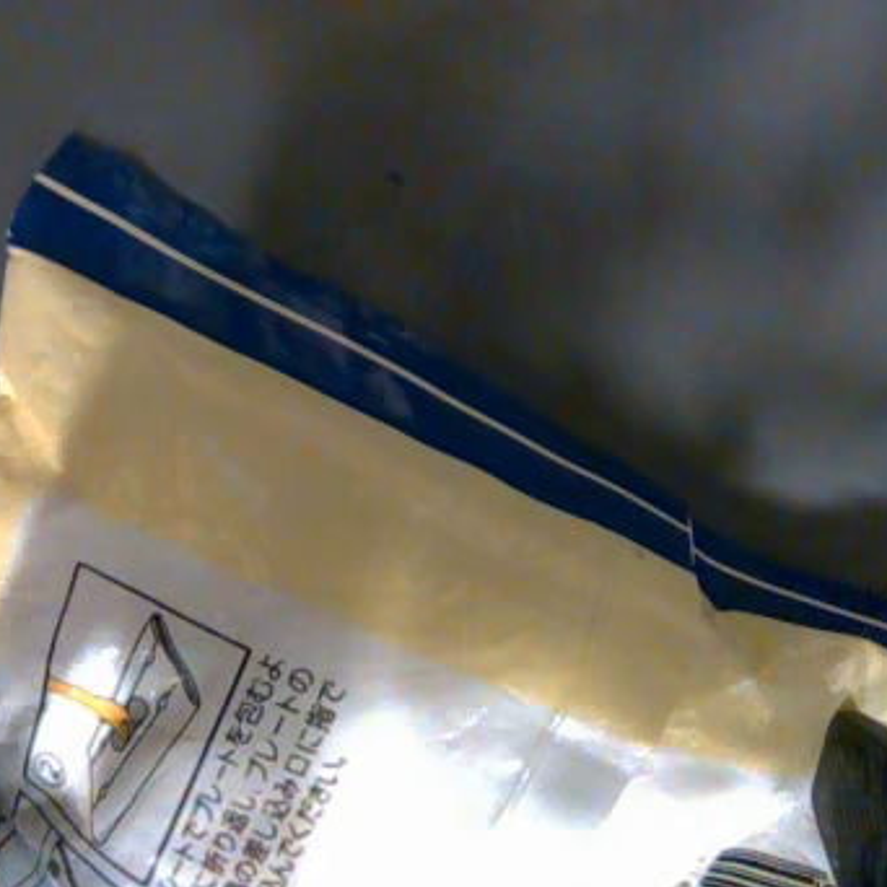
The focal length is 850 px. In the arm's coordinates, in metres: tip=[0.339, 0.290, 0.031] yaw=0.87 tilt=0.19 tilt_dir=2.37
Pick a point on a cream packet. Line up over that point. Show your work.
Cream packet: at (405, 647)
Spot straight below the gripper: (400, 766)
Gap right in the image ~ 0.001 m
Gap up in the image ~ 0.016 m
Image right, in the arm's axes = (cos(yaw), sin(yaw)) = (cos(0.87), sin(0.87)) = (0.645, 0.764)
Image up, in the arm's axes = (-sin(yaw), cos(yaw)) = (-0.764, 0.645)
Move = gap right * image right + gap up * image up = 0.001 * (0.645, 0.764) + 0.016 * (-0.764, 0.645) = (-0.012, 0.011) m
Target = tip + move = (0.339, 0.290) + (-0.012, 0.011) = (0.327, 0.301) m
Length of the move = sqrt((-0.012)**2 + 0.011**2) = 0.016 m
Lined up before moving (within 0.02 m)? 0.016 < 0.02, so yes
